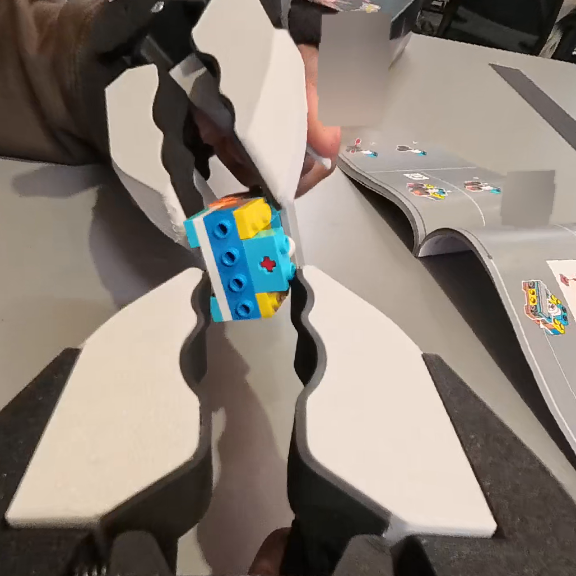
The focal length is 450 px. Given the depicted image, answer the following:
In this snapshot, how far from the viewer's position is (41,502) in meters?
0.061

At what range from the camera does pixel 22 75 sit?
0.280 meters

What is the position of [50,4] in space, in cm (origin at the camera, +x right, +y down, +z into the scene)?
(-15.3, -18.0, 28.1)

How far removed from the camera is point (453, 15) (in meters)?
2.196

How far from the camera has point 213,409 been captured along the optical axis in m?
0.201

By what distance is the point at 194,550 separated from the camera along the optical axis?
0.159 m

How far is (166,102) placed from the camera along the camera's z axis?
0.168m

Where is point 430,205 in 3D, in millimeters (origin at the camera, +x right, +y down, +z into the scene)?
(97, -56, 327)

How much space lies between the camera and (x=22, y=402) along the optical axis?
76mm

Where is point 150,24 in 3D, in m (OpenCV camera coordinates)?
(-0.055, -0.103, 0.177)

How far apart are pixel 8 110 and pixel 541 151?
1.626 feet

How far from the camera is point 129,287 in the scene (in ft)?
0.792

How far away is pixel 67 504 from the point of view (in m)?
0.061
